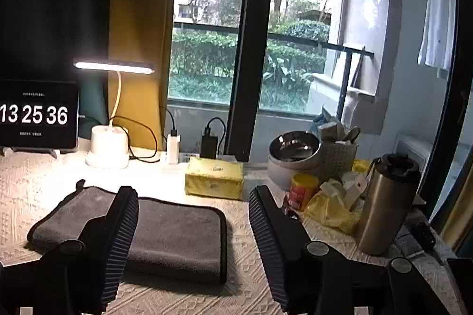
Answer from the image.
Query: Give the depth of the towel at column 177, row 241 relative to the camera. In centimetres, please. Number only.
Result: 43.7
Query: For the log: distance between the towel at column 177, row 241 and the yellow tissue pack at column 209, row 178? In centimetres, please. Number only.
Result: 17.7
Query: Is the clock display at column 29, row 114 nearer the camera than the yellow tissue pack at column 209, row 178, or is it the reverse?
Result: yellow tissue pack
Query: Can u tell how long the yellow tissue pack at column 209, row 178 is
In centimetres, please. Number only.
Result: 11.8
